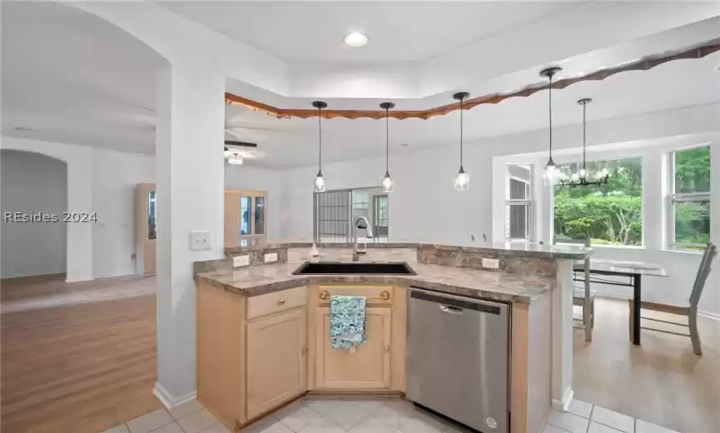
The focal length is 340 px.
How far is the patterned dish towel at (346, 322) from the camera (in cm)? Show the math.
Edge pixels: (347, 295), (347, 349)
Physical size ≈ 34.6 cm
Apparent size = 349 − 295 = 54 px
Distance from the camera = focal length × physical size ÷ apparent size = 340 × 34.6 ÷ 54 = 217.9 cm
